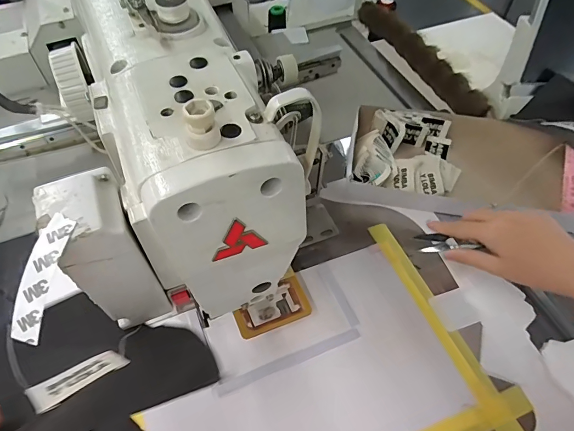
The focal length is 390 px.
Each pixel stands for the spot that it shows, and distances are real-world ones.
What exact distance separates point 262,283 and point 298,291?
10.3cm

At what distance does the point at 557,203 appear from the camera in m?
0.534

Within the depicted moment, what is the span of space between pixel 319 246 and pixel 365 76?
36.3cm

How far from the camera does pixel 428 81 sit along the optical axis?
27.13 inches

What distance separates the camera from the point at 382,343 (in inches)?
16.36

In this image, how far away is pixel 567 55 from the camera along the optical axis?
604 mm

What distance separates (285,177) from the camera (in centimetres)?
22.9

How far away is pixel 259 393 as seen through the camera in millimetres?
367

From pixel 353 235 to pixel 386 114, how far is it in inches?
7.85

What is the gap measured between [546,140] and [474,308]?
0.890 ft

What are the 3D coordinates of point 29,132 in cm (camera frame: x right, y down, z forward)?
(-36.0, -11.6, 52.5)

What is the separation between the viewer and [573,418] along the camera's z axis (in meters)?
0.380

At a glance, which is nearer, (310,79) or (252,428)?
(252,428)

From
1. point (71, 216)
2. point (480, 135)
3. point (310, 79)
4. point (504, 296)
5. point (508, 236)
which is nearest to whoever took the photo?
point (71, 216)

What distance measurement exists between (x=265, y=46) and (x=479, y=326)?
0.606m

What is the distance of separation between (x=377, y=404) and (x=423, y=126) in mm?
381

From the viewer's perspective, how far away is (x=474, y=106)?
63.1 cm

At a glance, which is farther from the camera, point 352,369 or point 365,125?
point 365,125

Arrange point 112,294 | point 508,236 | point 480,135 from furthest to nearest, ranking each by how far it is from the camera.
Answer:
point 480,135
point 508,236
point 112,294

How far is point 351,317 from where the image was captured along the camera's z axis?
433mm

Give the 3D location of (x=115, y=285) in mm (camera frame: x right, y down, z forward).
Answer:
(-114, 47, 247)

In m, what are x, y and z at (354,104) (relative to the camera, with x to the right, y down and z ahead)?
(0.111, -0.184, 0.669)

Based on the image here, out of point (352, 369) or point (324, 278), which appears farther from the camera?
point (324, 278)
